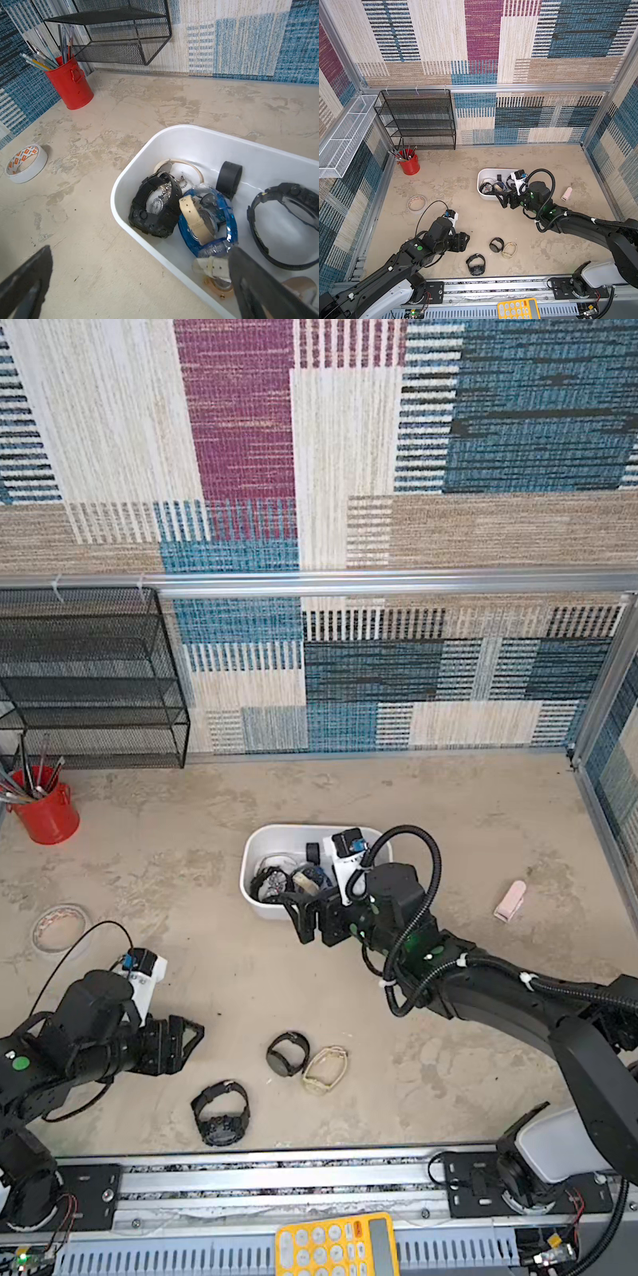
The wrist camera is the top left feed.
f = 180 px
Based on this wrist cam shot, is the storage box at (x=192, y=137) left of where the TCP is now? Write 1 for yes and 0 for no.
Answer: 0
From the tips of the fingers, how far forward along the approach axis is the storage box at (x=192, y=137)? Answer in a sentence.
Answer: The along-axis distance from the fingertips to the storage box at (x=192, y=137) works out to 19.5 centimetres.
